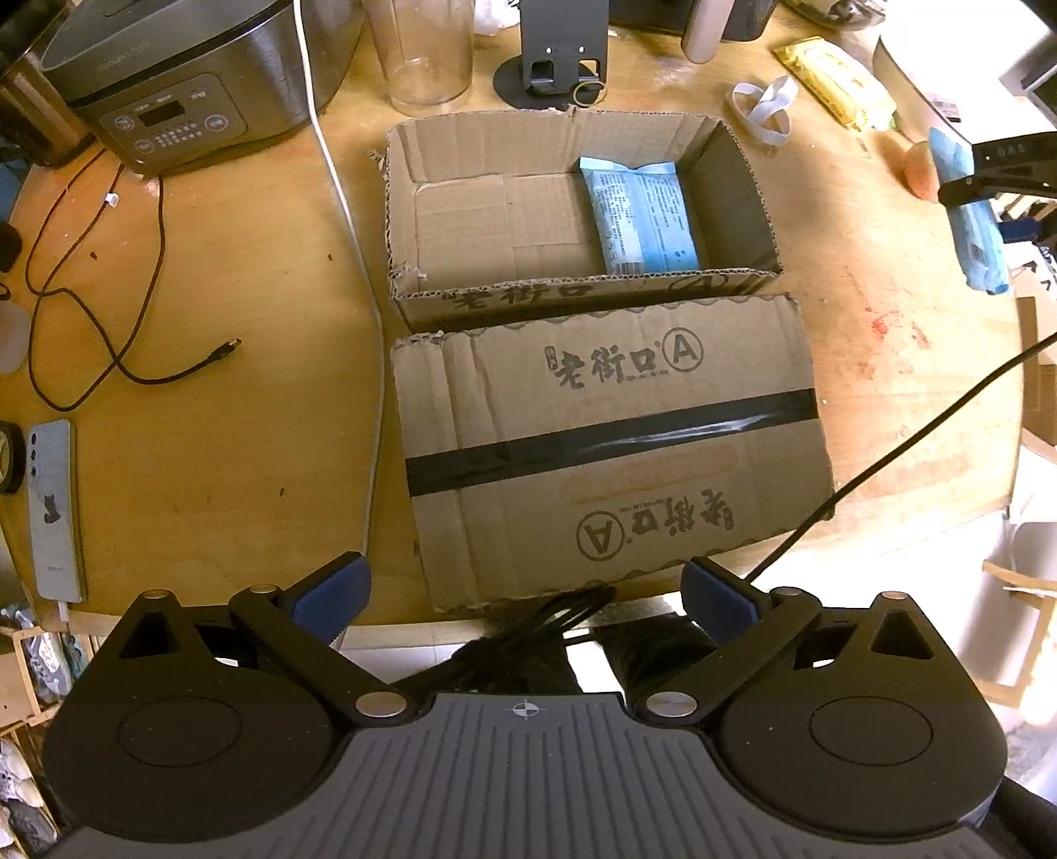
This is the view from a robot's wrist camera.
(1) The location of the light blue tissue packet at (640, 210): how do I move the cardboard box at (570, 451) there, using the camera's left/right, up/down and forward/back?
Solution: right by 58 mm, up by 163 mm, forward by 76 mm
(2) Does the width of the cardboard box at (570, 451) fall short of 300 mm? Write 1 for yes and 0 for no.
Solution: 1
